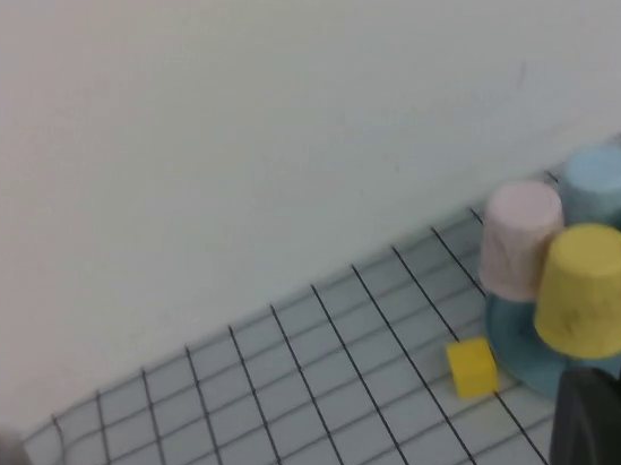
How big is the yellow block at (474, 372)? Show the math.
Real size: about 5.0 cm
Edge pixels: (466, 340), (480, 395)
Size in the image = sqrt((480 - 466)^2 + (395 - 340)^2) = 57 px
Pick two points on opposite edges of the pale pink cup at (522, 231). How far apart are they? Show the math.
Real size: about 10.9 cm
Edge pixels: (513, 301), (529, 181)
Size in the image = sqrt((529 - 513)^2 + (301 - 181)^2) = 121 px
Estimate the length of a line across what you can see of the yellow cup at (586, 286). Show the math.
Real size: about 10.7 cm
Edge pixels: (586, 224), (586, 358)
Size in the image = 358 - 224 = 134 px
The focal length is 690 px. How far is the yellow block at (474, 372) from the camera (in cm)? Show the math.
Distance = focal length * real size / size in the image = 690 * 5.0 / 57 = 60.5 cm
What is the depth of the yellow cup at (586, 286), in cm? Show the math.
Distance = focal length * real size / size in the image = 690 * 10.7 / 134 = 55.1 cm
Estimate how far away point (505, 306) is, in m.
0.692
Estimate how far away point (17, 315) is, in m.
0.638
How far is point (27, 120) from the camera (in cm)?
52.7
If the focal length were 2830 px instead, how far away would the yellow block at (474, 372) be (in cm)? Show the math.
Distance = focal length * real size / size in the image = 2830 * 5.0 / 57 = 248.2 cm
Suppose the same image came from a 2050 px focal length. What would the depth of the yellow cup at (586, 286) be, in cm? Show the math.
Distance = focal length * real size / size in the image = 2050 * 10.7 / 134 = 163.7 cm
